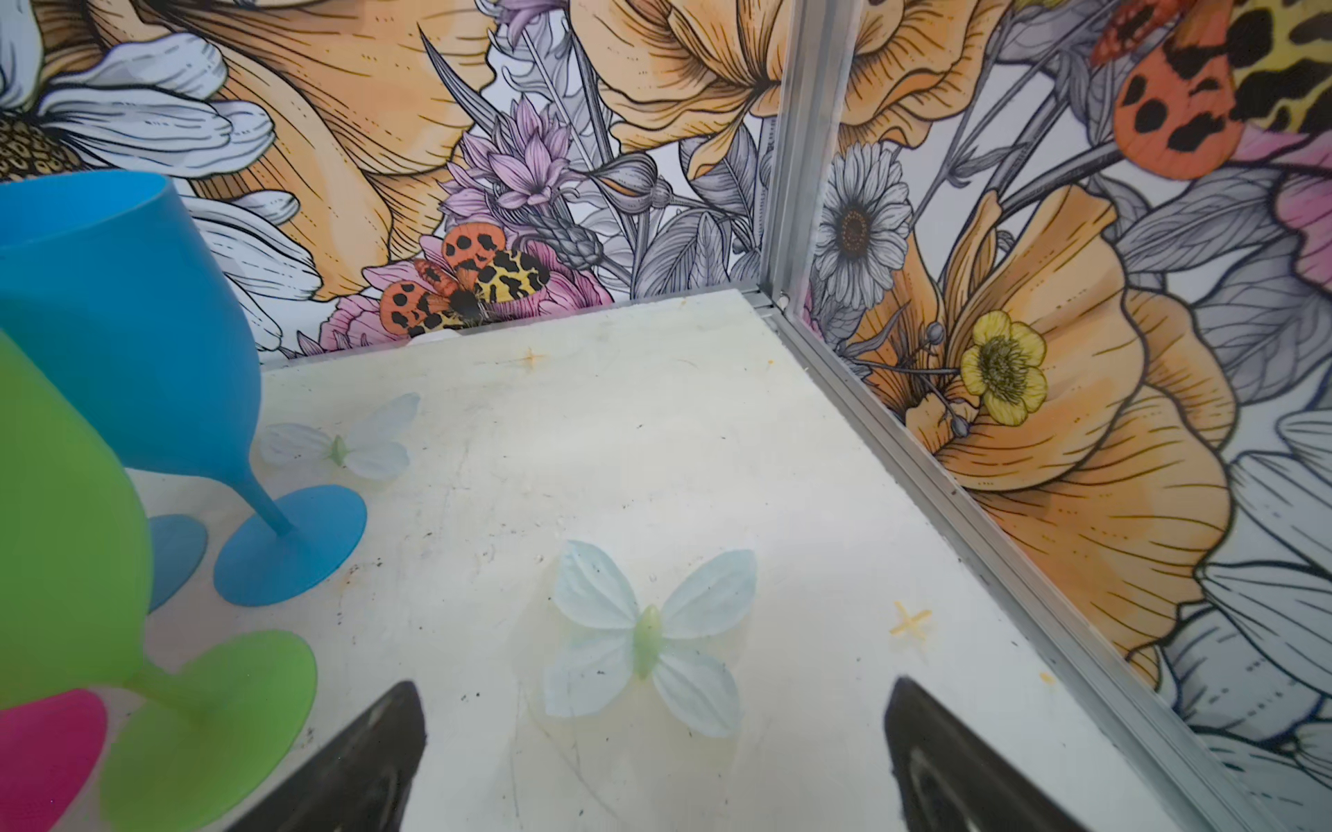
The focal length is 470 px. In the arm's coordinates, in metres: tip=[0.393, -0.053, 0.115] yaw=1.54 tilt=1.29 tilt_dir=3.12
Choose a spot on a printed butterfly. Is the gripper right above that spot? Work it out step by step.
Printed butterfly: pixel (646, 643)
Where the gripper would land: (661, 825)
Error right in the picture ≈ -0.005 m
Error up in the picture ≈ 0.063 m
Picture right, in the arm's axes = (cos(yaw), sin(yaw)) = (cos(1.54), sin(1.54)) = (0.031, 1.000)
Picture up, in the arm's axes = (-sin(yaw), cos(yaw)) = (-1.000, 0.031)
Move = error right * picture right + error up * picture up = -0.005 * (0.031, 1.000) + 0.063 * (-1.000, 0.031) = (-0.063, -0.003) m
Goal = tip + move = (0.393, -0.053) + (-0.063, -0.003) = (0.330, -0.056) m
Length of the move = sqrt((-0.063)^2 + (-0.003)^2) = 0.063 m
Lined up (within 0.02 m)? 0.063 >= 0.02, so no
